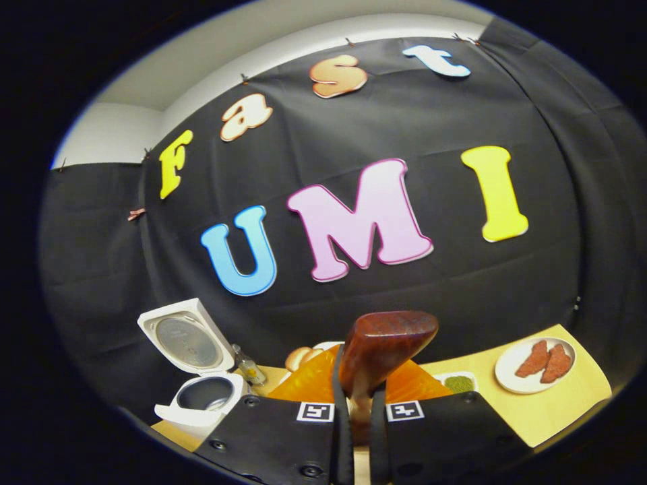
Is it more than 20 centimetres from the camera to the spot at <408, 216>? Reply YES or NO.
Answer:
YES
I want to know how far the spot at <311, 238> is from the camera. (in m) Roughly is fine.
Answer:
0.63 metres
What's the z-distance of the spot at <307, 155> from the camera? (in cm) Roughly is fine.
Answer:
61 centimetres
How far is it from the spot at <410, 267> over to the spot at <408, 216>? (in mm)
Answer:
157 millimetres
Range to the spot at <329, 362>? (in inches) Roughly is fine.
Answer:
4 inches
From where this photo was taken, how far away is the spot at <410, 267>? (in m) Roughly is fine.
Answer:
0.54 metres
